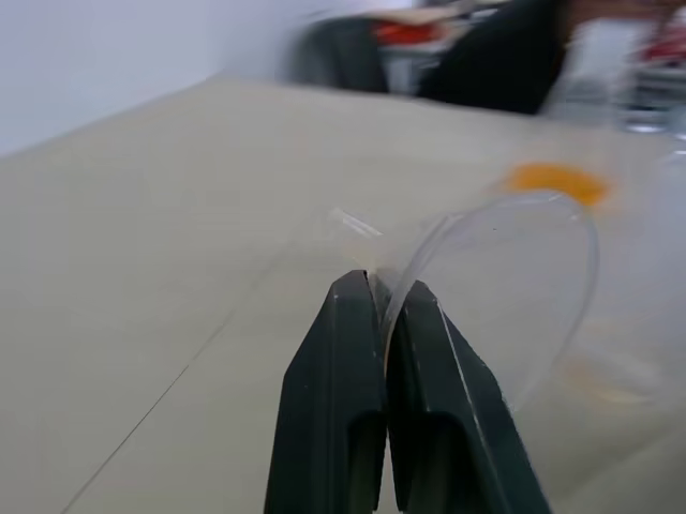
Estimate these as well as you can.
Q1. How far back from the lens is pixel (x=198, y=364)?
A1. About 25.7 cm

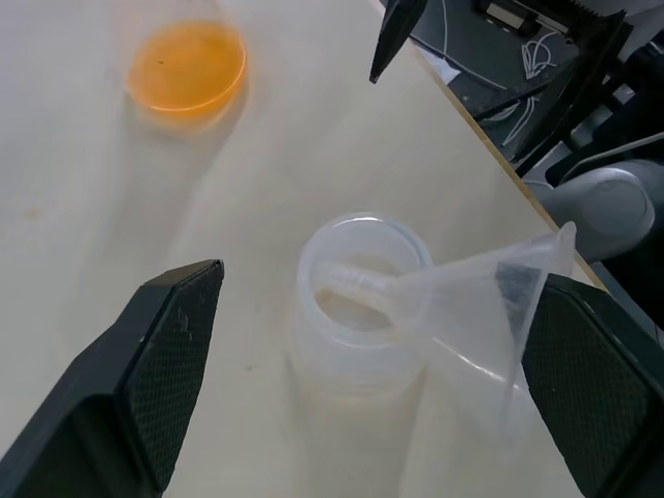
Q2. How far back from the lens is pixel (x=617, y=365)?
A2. About 6.4 cm

